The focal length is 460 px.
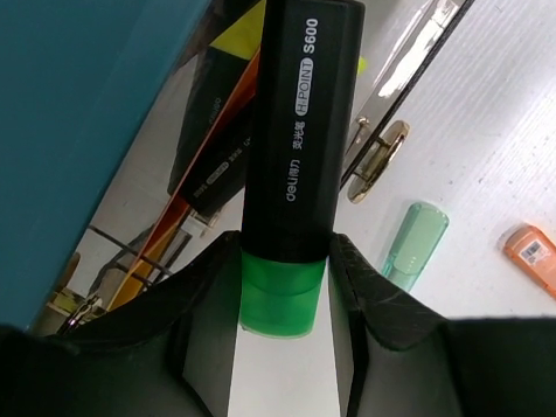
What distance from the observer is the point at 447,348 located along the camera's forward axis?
4.0 cm

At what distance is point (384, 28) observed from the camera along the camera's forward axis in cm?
28.1

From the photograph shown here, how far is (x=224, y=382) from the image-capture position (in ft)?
0.408

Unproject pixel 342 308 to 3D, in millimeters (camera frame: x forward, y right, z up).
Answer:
(105, 15, -23)

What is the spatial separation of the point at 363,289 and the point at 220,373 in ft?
0.157

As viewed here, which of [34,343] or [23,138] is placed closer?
[34,343]

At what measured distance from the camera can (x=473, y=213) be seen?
0.309 meters

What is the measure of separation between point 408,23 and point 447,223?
133 millimetres

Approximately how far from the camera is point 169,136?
0.217m

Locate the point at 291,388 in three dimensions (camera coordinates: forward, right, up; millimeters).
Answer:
(358, 11, -139)

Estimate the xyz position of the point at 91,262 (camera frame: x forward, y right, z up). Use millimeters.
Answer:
(170, -68, -19)

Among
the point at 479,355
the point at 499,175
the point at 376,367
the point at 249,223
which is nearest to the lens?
the point at 479,355

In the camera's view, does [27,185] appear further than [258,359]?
No

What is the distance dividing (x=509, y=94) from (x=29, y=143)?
0.948 feet

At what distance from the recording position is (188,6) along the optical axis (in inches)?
2.78

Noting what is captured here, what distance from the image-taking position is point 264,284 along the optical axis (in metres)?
0.136

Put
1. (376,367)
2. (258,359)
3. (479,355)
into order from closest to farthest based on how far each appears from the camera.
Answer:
(479,355) → (376,367) → (258,359)

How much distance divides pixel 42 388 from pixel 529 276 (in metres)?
0.336

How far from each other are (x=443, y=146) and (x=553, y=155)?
74 millimetres

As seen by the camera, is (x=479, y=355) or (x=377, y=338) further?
(x=377, y=338)

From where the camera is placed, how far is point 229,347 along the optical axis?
13.2 cm

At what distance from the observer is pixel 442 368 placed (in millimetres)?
42

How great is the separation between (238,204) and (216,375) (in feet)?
0.695
